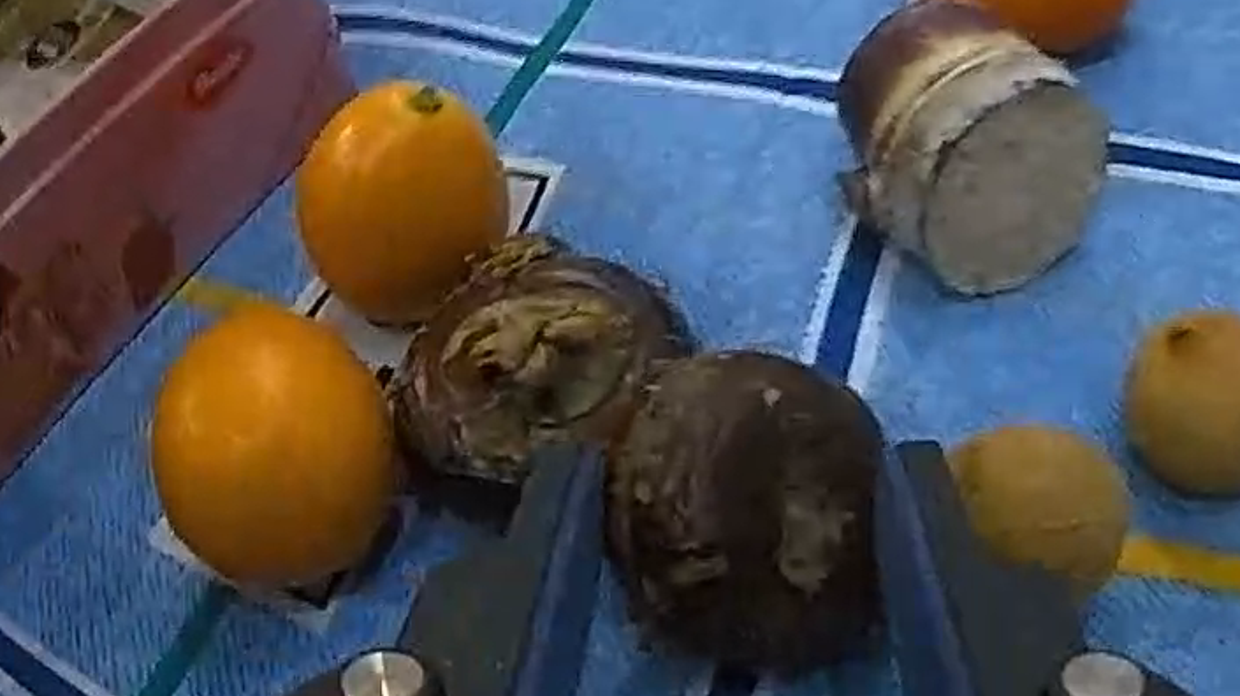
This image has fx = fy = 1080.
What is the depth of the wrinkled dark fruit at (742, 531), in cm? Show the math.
Real span ~ 3.8 cm
Opposite edges: (740, 668), (746, 350)
Apparent span = sqrt((746 - 740)**2 + (668 - 350)**2) = 318 px
Distance = focal length * real span / apparent span = 1080 * 3.8 / 318 = 12.9 cm
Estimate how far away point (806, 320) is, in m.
0.167
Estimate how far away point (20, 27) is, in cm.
26.2
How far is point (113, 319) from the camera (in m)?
0.177
